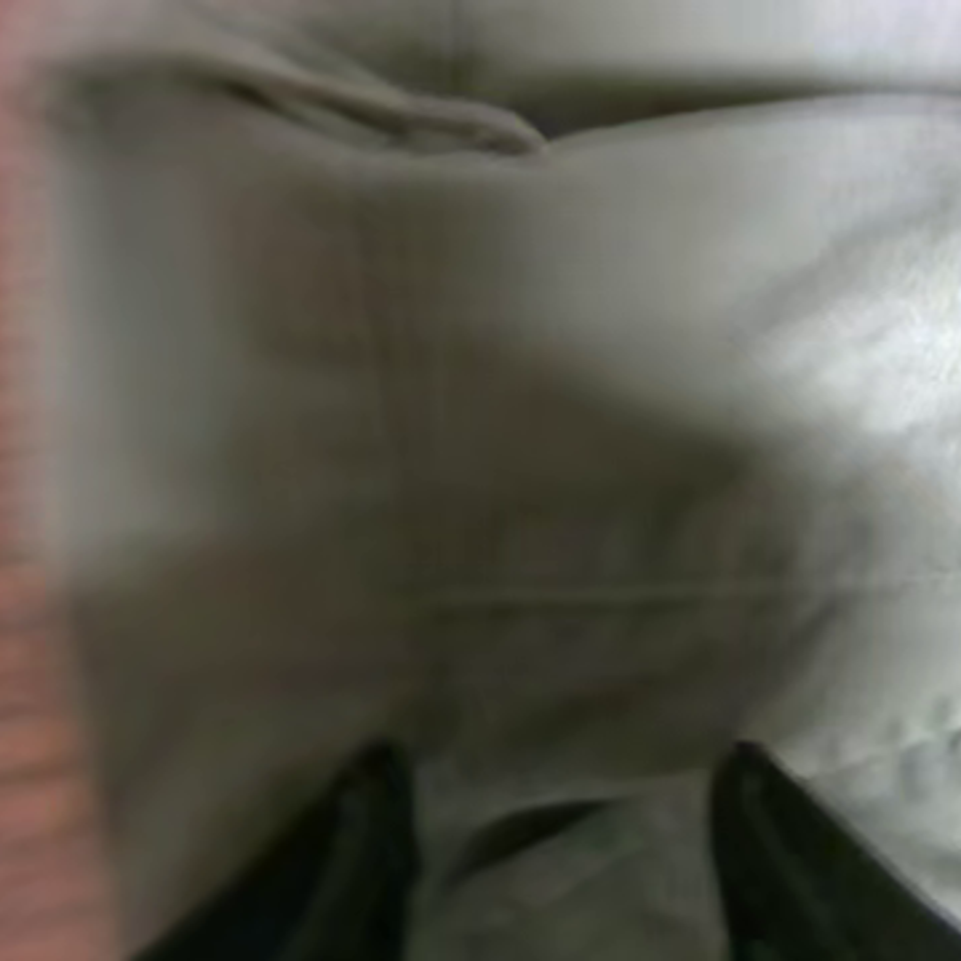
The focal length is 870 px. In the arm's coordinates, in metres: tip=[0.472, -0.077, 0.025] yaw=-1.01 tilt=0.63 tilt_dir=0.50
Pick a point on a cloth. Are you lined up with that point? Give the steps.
Cloth: at (698, 375)
Spot straight below the gripper: (546, 744)
Gap right in the picture ~ 0.023 m
Gap up in the picture ~ 0.058 m
Picture right, in the arm's axes = (cos(yaw), sin(yaw)) = (cos(-1.01), sin(-1.01)) = (0.532, -0.847)
Picture up, in the arm's axes = (-sin(yaw), cos(yaw)) = (0.847, 0.532)
Move = gap right * picture right + gap up * picture up = 0.023 * (0.532, -0.847) + 0.058 * (0.847, 0.532) = (0.061, 0.011) m
New position = tip + move = (0.472, -0.077) + (0.061, 0.011) = (0.533, -0.066) m
Distance to move = sqrt(0.061**2 + 0.011**2) = 0.062 m
Lined up (within 0.02 m)? 0.062 >= 0.02, so no
